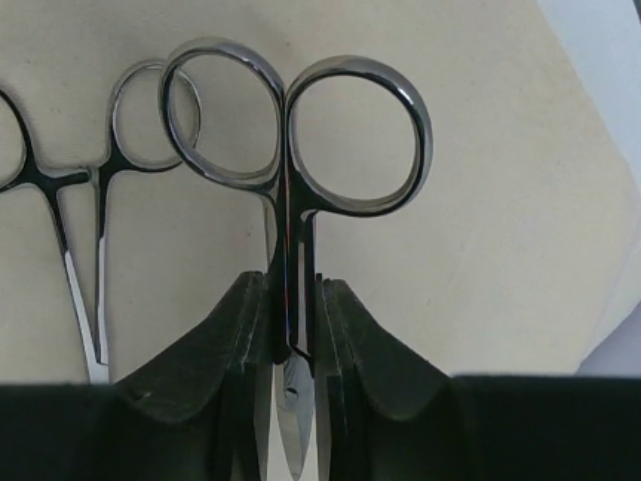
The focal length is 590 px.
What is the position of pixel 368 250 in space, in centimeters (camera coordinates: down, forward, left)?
(0.3, 20.3, -1.6)

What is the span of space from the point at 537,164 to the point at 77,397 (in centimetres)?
22.2

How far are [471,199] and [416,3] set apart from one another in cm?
8.1

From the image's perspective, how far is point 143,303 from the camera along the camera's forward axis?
0.544 ft

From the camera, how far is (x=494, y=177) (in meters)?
0.218

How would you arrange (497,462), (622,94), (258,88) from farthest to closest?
(622,94)
(258,88)
(497,462)

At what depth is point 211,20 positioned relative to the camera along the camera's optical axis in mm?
136

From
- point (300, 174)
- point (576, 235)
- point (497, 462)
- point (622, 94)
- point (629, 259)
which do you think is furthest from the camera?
point (629, 259)

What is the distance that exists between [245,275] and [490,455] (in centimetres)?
11.3

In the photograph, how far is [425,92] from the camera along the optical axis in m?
0.181

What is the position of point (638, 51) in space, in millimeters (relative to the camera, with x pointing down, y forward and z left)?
(-74, 228, -124)

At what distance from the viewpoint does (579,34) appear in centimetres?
20.6

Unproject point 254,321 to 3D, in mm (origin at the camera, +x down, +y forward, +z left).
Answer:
(15, 106, 12)

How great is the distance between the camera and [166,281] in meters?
0.166

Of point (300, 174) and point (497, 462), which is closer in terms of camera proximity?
point (497, 462)

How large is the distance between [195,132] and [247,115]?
0.59 inches

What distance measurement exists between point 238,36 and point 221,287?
7.5cm

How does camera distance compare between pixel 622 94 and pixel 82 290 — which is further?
pixel 622 94

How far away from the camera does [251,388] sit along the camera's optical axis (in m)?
0.081

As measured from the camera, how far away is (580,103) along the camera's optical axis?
0.222 m

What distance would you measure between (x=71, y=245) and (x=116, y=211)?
1.4 cm

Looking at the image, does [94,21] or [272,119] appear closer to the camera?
[94,21]

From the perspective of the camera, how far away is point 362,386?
0.254 feet
